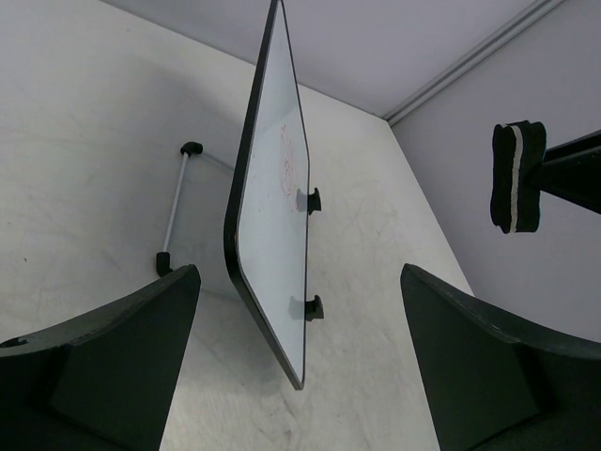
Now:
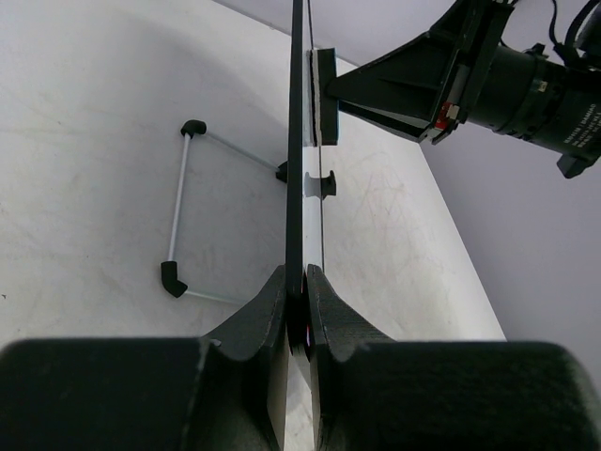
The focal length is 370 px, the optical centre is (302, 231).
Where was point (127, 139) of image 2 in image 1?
[134, 152]
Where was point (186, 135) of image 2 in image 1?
[185, 154]
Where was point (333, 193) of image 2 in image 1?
[319, 208]
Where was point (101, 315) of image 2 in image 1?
[101, 285]
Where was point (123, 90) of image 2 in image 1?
[134, 116]
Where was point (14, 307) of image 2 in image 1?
[32, 270]
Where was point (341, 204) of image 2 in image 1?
[329, 221]
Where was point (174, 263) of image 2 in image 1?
[167, 254]
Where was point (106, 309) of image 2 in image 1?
[106, 281]
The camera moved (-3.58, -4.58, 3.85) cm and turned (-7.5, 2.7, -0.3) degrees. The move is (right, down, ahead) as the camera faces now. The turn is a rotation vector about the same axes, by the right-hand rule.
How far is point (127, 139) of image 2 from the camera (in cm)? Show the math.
Match in image 1: (134, 152)
Lens distortion: small
With the camera's turn undone = (134, 152) rotated by (7.5, -2.7, 0.3) degrees = (106, 96)
Disparity in y = 96 − 139 = -43 px
Pixels from centre = 96 − 231 = -135 px
Depth = (focal length × move down − pixels from centre × move ahead) ÷ disparity = (370 × (-4.58) − (-135) × 3.85) ÷ (-43) = (-1694.6 − (-519.75)) ÷ (-43) = -1174.85 ÷ (-43) = 27.3 cm
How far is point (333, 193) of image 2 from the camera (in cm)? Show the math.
Match in image 1: (319, 208)
Lens distortion: small
With the camera's turn undone = (319, 208) rotated by (7.5, -2.7, 0.3) degrees = (302, 159)
Disparity in y = 159 − 193 = -34 px
Pixels from centre = 159 − 231 = -72 px
Depth = (focal length × move down − pixels from centre × move ahead) ÷ disparity = (370 × (-4.58) − (-72) × 3.85) ÷ (-34) = (-1694.6 − (-277.2)) ÷ (-34) = -1417.4 ÷ (-34) = 41.7 cm
